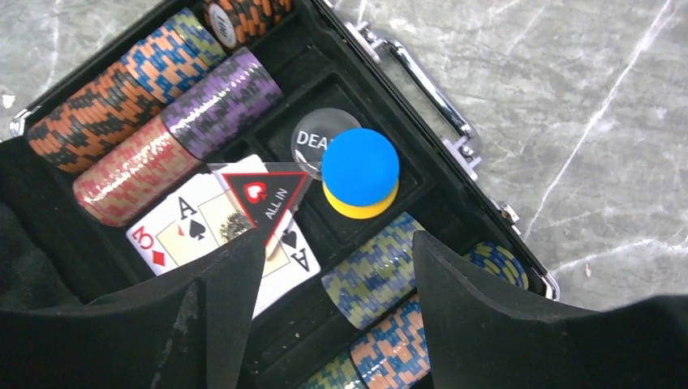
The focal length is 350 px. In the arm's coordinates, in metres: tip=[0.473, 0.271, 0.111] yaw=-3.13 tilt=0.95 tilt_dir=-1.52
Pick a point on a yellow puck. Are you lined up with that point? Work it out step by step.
Yellow puck: pixel (360, 211)
Where the gripper would land if it went straight down: (349, 231)
Error right in the image ≈ 0.008 m
Error up in the image ≈ 0.014 m
Image right, in the arm's axes = (cos(yaw), sin(yaw)) = (cos(-3.13), sin(-3.13)) = (-1.000, -0.012)
Image up, in the arm's axes = (-sin(yaw), cos(yaw)) = (0.012, -1.000)
Move = error right × image right + error up × image up = 0.008 × (-1.000, -0.012) + 0.014 × (0.012, -1.000) = (-0.008, -0.014) m
New position = tip + move = (0.473, 0.271) + (-0.008, -0.014) = (0.465, 0.257) m
Length of the move = √((-0.008)² + (-0.014)²) = 0.016 m
Lined up (within 0.02 m)? 0.016 < 0.02, so yes
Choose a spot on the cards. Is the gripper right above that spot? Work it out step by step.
Cards: pixel (191, 227)
Where the gripper would land if it went straight down: (349, 231)
Error right in the image ≈ -0.096 m
Error up in the image ≈ 0.002 m
Image right, in the arm's axes = (cos(yaw), sin(yaw)) = (cos(-3.13), sin(-3.13)) = (-1.000, -0.012)
Image up, in the arm's axes = (-sin(yaw), cos(yaw)) = (0.012, -1.000)
Move = error right × image right + error up × image up = -0.096 × (-1.000, -0.012) + 0.002 × (0.012, -1.000) = (0.096, -0.001) m
New position = tip + move = (0.473, 0.271) + (0.096, -0.001) = (0.569, 0.270) m
Length of the move = √(0.096² + (-0.001)²) = 0.096 m
Lined up (within 0.02 m)? 0.096 ≥ 0.02, so no
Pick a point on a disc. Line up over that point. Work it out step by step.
Disc: pixel (359, 164)
Where the gripper would land if it went straight down: (349, 231)
Error right in the image ≈ 0.007 m
Error up in the image ≈ 0.043 m
Image right, in the arm's axes = (cos(yaw), sin(yaw)) = (cos(-3.13), sin(-3.13)) = (-1.000, -0.012)
Image up, in the arm's axes = (-sin(yaw), cos(yaw)) = (0.012, -1.000)
Move = error right × image right + error up × image up = 0.007 × (-1.000, -0.012) + 0.043 × (0.012, -1.000) = (-0.006, -0.043) m
New position = tip + move = (0.473, 0.271) + (-0.006, -0.043) = (0.467, 0.228) m
Length of the move = √((-0.006)² + (-0.043)²) = 0.043 m
Lined up before moving (within 0.02 m)? 0.043 ≥ 0.02, so no
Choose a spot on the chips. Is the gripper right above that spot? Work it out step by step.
Chips: pixel (219, 101)
Where the gripper would land if it went straight down: (349, 231)
Error right in the image ≈ -0.074 m
Error up in the image ≈ 0.077 m
Image right, in the arm's axes = (cos(yaw), sin(yaw)) = (cos(-3.13), sin(-3.13)) = (-1.000, -0.012)
Image up, in the arm's axes = (-sin(yaw), cos(yaw)) = (0.012, -1.000)
Move = error right × image right + error up × image up = -0.074 × (-1.000, -0.012) + 0.077 × (0.012, -1.000) = (0.075, -0.076) m
New position = tip + move = (0.473, 0.271) + (0.075, -0.076) = (0.548, 0.195) m
Length of the move = √(0.075² + (-0.076)²) = 0.107 m
Lined up (within 0.02 m)? 0.107 ≥ 0.02, so no
